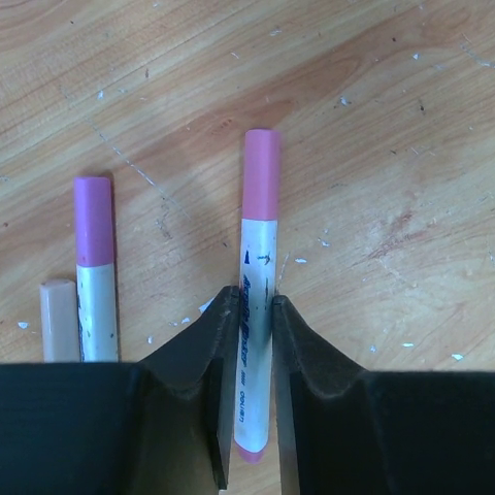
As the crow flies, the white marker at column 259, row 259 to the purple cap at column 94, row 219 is 5.7 centimeters.
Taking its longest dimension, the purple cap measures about 3.1 centimeters.
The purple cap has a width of 1.3 centimeters.
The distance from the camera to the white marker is 13.8 centimeters.
